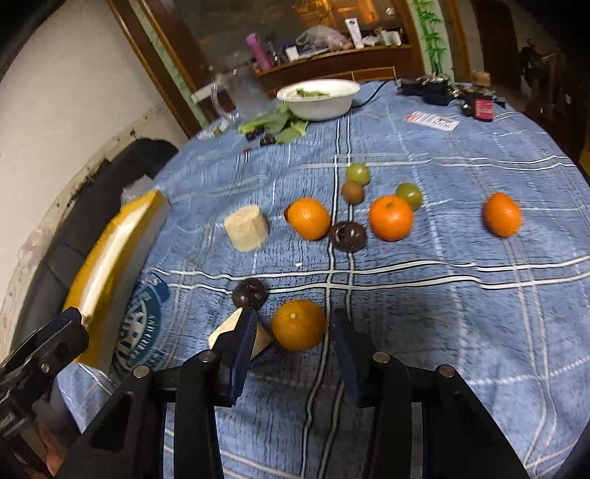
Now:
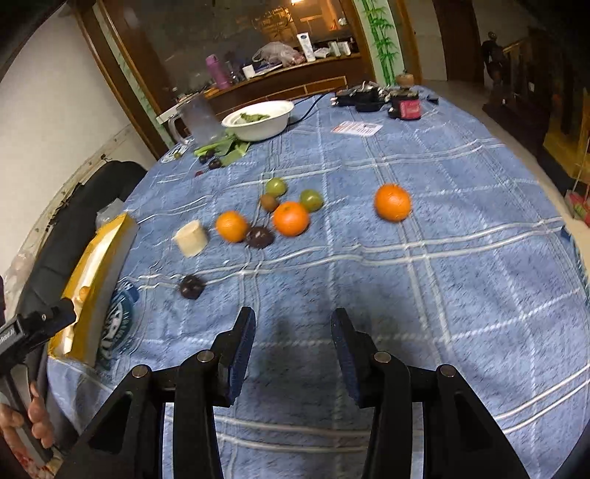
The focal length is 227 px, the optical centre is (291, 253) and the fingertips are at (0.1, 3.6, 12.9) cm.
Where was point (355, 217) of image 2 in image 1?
[461, 226]
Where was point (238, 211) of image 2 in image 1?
[312, 199]
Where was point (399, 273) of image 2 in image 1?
[511, 300]
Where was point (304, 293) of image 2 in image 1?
[418, 322]
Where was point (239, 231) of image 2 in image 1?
[321, 226]
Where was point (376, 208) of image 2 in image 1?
[484, 218]
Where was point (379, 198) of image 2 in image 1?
[492, 207]
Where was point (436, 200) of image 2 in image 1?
[533, 218]
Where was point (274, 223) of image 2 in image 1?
[367, 220]
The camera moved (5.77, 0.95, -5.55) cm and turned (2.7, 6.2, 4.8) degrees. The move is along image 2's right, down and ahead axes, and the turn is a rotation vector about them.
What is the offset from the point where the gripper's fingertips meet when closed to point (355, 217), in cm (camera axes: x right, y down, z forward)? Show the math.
Match in image 1: (461, 226)
Lens distortion: too large to triangulate
Estimated depth: about 21.7 cm
Right of the camera: about 6.3 cm
Down from the camera: about -3.6 cm
Offset = (right, down, depth) - fingertips = (6.3, -3.6, 21.7) - (0.1, 3.6, 12.9) = (6.2, -7.2, 8.8) cm
Would closing now pinch that exact spot? no
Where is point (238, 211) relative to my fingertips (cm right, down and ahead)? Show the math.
Match in image 1: (312, 199)
Lens distortion: small
Corrected for the turn = (312, 199) rotated by (-2.7, -6.2, -4.8) degrees = (283, 210)
Disparity in x = 283 - 238 = 45 px
Pixels from centre = 283 - 291 = -8 px
Depth = (focal length * move right - pixels from centre * move ahead) / disparity = (227 * 5.77 - (-8) * (-5.55)) / 45 = (1309.79 - 44.4) / 45 = 1265.39 / 45 = 28.1 cm
Right of the camera: about -6.7 cm
Down from the camera: about -5.5 cm
Offset = (right, down, depth) - fingertips = (-6.7, -5.5, 28.1) - (0.1, 3.6, 12.9) = (-6.8, -9.1, 15.2) cm
Would closing now pinch that exact spot? no
